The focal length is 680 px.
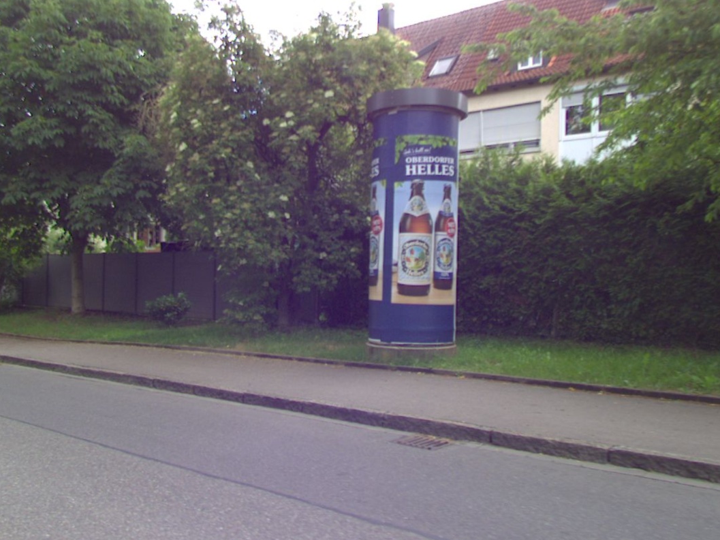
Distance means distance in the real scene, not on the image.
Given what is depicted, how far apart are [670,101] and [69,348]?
491 inches

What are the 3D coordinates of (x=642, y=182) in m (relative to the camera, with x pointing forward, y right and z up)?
(10.05, 4.00, 1.21)

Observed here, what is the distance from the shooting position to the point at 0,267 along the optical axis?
22.2 metres

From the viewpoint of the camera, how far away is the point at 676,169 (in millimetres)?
9551

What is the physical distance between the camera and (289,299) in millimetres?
14704

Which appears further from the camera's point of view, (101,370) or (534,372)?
(101,370)

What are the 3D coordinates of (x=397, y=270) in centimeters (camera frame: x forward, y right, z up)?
(1044, 56, 0)

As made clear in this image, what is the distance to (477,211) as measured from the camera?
13.1m

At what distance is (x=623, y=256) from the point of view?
11.7 meters

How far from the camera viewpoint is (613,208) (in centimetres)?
1168

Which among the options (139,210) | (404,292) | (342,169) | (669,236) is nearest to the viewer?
(404,292)

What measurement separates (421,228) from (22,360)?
7747mm

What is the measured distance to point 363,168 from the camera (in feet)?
41.1

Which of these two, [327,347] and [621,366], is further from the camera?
[327,347]

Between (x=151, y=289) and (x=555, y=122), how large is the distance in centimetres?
1275

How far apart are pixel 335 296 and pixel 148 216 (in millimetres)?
5040

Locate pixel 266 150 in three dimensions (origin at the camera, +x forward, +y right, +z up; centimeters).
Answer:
(1413, -197, 242)

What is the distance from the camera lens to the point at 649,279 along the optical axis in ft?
37.6

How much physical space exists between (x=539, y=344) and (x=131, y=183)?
10.2 meters

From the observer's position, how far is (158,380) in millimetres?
9633

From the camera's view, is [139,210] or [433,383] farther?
[139,210]

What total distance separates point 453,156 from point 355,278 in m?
4.20

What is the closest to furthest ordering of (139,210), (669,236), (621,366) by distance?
(621,366), (669,236), (139,210)
